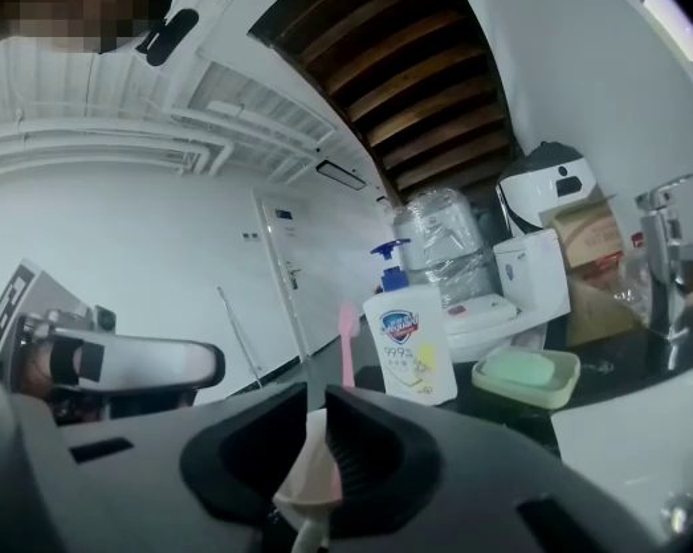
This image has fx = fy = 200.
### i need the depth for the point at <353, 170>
328cm

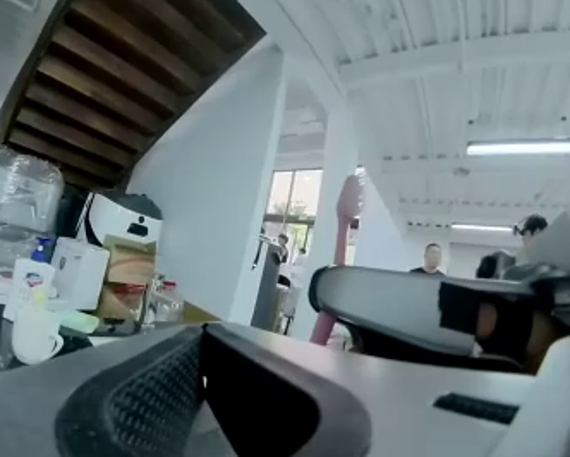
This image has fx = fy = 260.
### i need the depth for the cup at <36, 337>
26cm

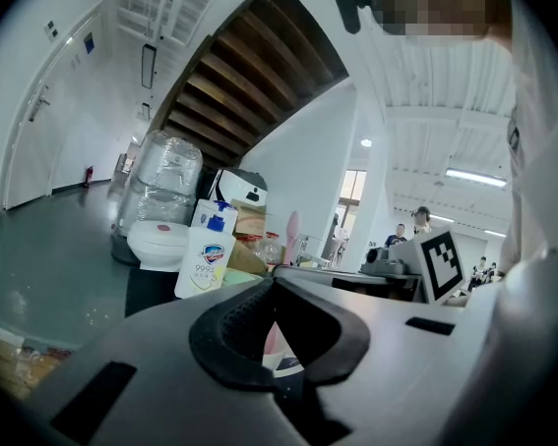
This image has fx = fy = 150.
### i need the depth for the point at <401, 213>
531cm

